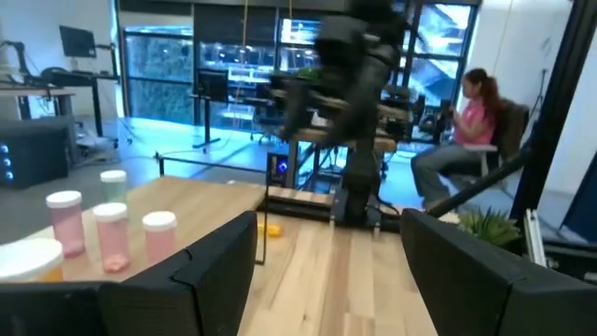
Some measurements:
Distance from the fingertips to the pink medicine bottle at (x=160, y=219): 21 centimeters.
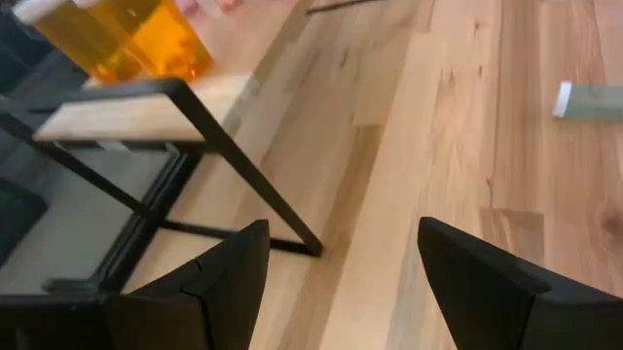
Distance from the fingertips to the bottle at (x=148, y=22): 17 centimeters.
